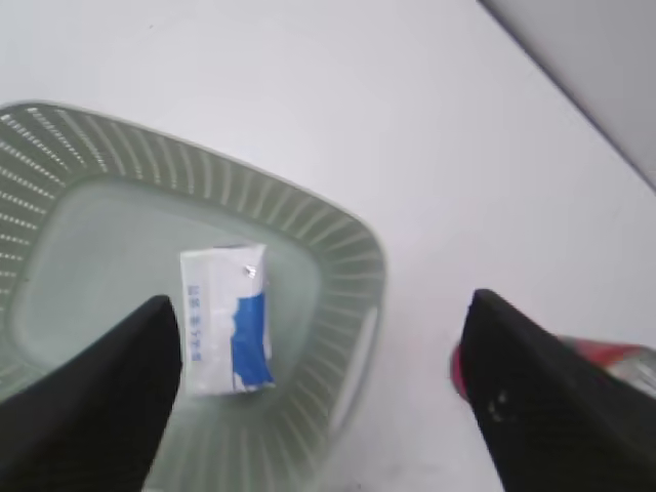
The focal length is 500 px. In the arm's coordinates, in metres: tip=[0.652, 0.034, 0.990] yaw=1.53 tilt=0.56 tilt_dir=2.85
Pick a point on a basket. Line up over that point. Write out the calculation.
Basket: pixel (338, 268)
Going straight down, the gripper lands at: (268, 302)
Gap right in the image: about 0.044 m
Gap up in the image: about 0.022 m
Image right, in the arm's axes = (cos(yaw), sin(yaw)) = (cos(1.53), sin(1.53)) = (0.041, 0.999)
Image up, in the arm's axes = (-sin(yaw), cos(yaw)) = (-0.999, 0.041)
Move = gap right * image right + gap up * image up = 0.044 * (0.041, 0.999) + 0.022 * (-0.999, 0.041) = (-0.020, 0.045) m
Target = tip + move = (0.652, 0.034) + (-0.020, 0.045) = (0.632, 0.079) m
Length of the move = sqrt((-0.020)^2 + 0.045^2) = 0.049 m
Lined up already (within 0.02 m)? 0.049 >= 0.02, so no
